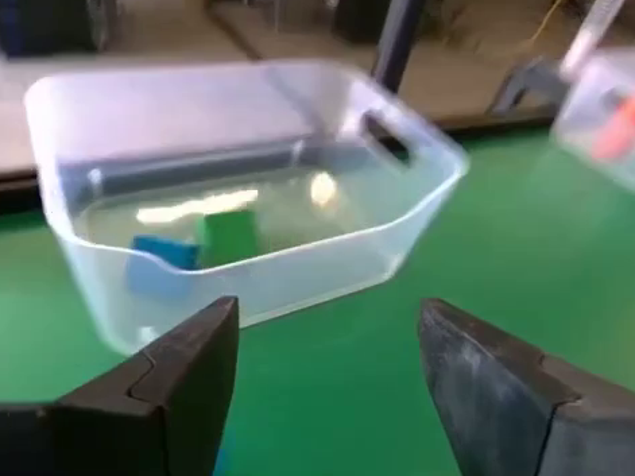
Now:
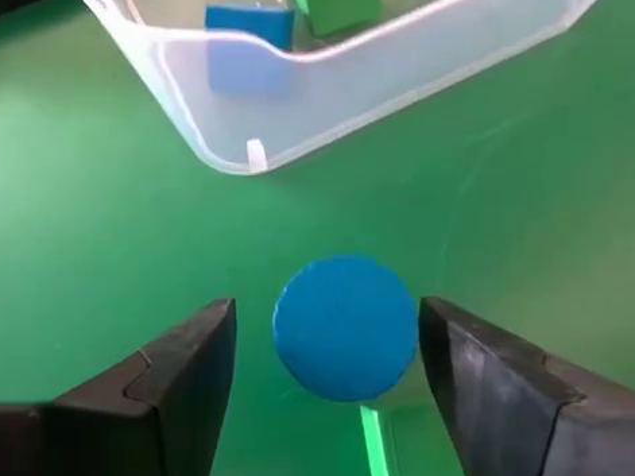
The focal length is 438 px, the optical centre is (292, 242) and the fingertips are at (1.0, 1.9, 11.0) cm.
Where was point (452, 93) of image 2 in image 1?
[305, 314]
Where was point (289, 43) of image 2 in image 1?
[191, 266]
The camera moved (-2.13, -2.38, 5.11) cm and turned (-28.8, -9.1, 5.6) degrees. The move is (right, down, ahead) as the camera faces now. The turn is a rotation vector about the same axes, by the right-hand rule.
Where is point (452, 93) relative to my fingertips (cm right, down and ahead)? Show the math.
Match in image 1: (305, 314)
Lens distortion: small
With the camera's turn undone = (305, 314) rotated by (28.8, 9.1, -5.6) degrees = (375, 81)
Parallax in x = 375 - 452 = -77 px
Pixels from centre = 375 - 292 = 83 px
Depth = (focal length × move right - pixels from centre × move ahead) / parallax = (438 × (-2.13) - 83 × 5.11) / (-77) = (-932.94 - 424.13) / (-77) = -1357.07 / (-77) = 17.6 cm
Right of the camera = (x - centre x) × depth / focal length = (452 - 292) × 17.6 / 438 = 6.4 cm
Down from the camera = (y - centre y) × depth / focal length = (93 - 242) × 17.6 / 438 = -6.0 cm
From the fingertips = (right, down, depth) - fingertips = (6.4, -6.0, 17.6) - (1.0, 1.9, 11.0) = (5.4, -7.9, 6.6) cm
If I closed now, would that point be between the fingertips? no
